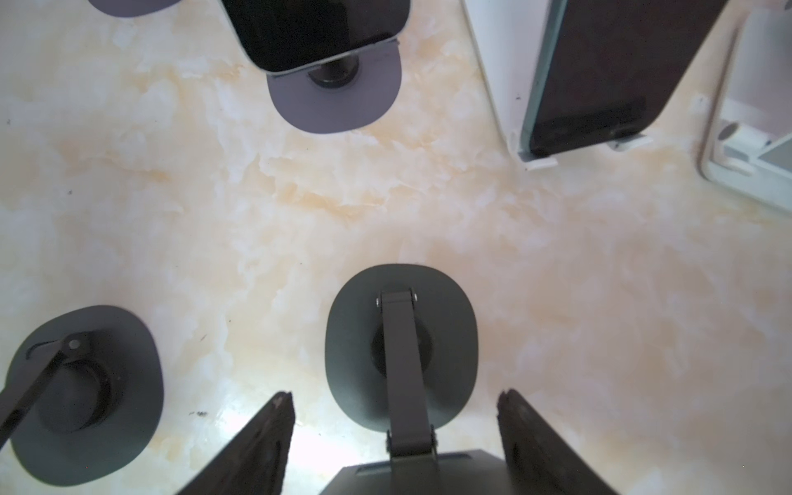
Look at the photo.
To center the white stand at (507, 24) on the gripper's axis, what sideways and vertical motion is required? right: 0.068 m, up: 0.126 m
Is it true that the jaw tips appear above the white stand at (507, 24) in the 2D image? no
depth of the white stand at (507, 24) 0.169 m
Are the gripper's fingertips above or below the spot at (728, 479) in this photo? above
